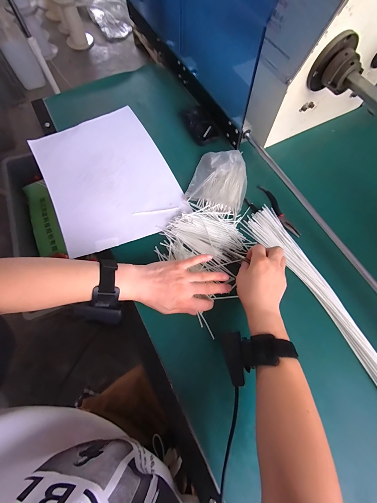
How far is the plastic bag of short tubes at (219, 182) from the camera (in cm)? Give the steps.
Opposite edges: (230, 150), (212, 205)
Real size across the view ≈ 11.9 cm
Size in pixels = √((230 - 212)² + (205 - 150)²) = 58 px
Focal length ≈ 230 px
Distance = focal length · real size / size in pixels = 230 · 11.9 / 58 = 47.2 cm
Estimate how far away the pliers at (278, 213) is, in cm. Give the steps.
Opposite edges: (257, 186), (298, 238)
Real size across the view ≈ 13.2 cm
Size in pixels = √((298 - 257)² + (238 - 186)²) = 66 px
Distance = focal length · real size / size in pixels = 230 · 13.2 / 66 = 46.0 cm
